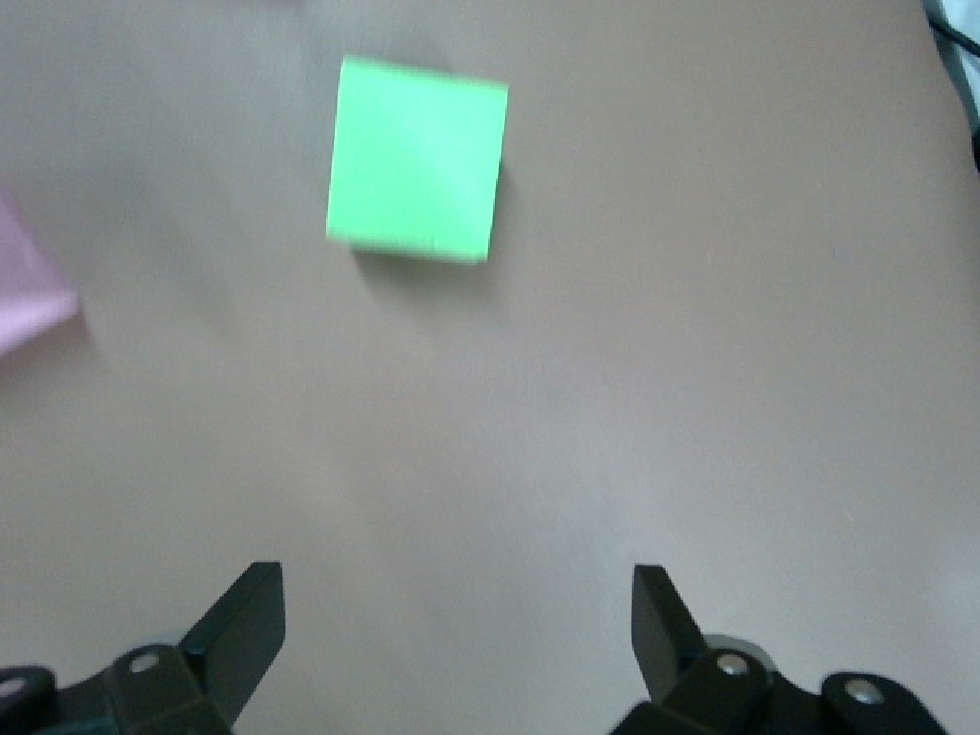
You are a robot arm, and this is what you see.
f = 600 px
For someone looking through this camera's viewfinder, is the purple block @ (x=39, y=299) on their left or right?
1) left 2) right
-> 1
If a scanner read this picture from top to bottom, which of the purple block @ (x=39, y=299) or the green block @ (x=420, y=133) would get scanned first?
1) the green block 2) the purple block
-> 1
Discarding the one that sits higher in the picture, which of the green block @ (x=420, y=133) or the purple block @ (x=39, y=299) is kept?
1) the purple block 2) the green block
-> 1
